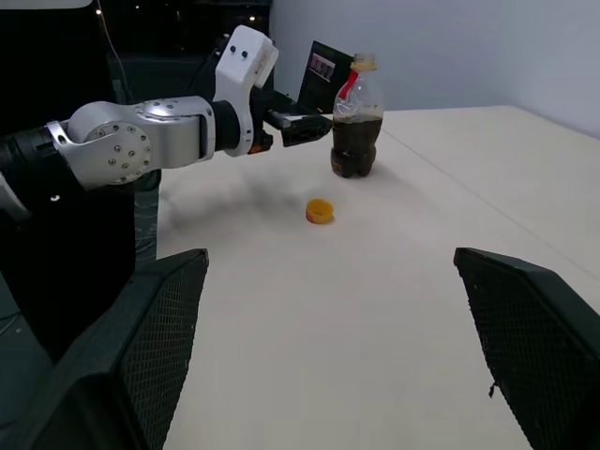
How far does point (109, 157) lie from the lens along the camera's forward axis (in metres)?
0.288

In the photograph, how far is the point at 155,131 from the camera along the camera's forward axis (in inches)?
11.93

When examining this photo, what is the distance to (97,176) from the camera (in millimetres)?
291

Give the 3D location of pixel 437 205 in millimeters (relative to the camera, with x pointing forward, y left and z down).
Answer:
(436, -171, -22)

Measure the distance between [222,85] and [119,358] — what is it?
0.322m

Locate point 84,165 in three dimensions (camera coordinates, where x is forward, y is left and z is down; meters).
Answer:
(0.282, 0.160, -0.045)

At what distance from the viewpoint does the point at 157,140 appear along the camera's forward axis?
0.308 m

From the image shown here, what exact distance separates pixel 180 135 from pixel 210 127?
2.8 centimetres

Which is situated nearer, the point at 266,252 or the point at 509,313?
the point at 509,313

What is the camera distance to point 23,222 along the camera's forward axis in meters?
0.281

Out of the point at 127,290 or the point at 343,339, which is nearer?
the point at 127,290

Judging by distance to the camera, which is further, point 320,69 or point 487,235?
point 320,69

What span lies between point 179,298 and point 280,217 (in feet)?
1.060

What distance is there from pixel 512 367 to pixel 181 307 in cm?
7.2

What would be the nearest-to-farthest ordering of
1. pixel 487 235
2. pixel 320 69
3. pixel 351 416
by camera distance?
1. pixel 351 416
2. pixel 487 235
3. pixel 320 69

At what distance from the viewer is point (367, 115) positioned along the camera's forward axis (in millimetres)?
448

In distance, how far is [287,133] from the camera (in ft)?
1.202

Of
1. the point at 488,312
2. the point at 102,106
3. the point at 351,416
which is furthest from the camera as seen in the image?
the point at 102,106

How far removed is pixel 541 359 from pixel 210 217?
0.356 m

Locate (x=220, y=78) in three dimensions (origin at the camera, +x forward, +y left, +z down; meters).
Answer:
(0.339, 0.067, -0.135)

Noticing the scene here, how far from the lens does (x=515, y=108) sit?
2.462 feet

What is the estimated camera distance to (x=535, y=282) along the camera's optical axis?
0.073 m

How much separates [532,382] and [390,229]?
329 millimetres
